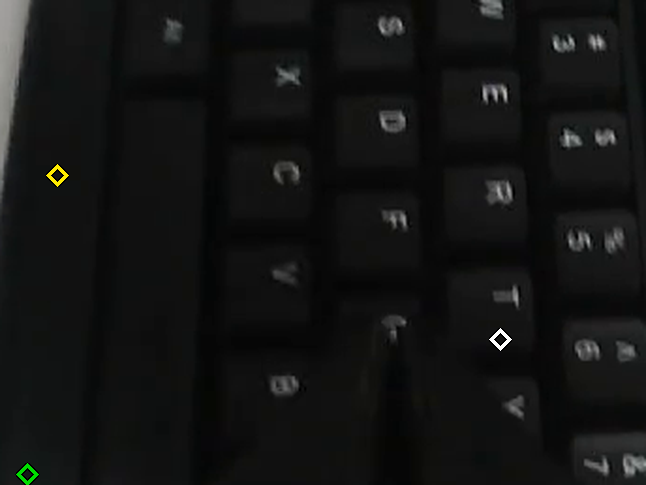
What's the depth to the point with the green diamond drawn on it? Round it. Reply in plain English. Approximately 16 centimetres.
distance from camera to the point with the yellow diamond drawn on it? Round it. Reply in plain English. Around 17 centimetres.
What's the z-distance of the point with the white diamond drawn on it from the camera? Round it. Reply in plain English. The camera is 15 centimetres from the point with the white diamond drawn on it.
